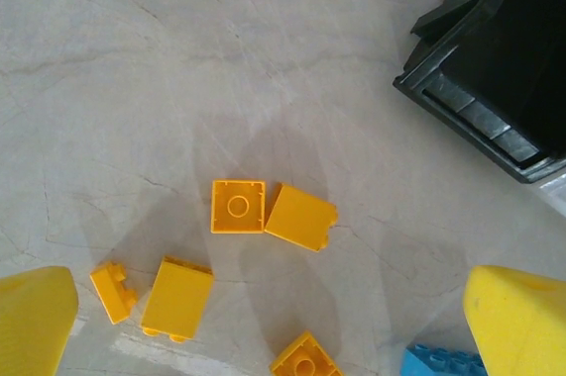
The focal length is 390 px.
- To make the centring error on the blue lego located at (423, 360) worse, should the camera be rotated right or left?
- left
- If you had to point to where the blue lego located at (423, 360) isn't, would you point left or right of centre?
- left
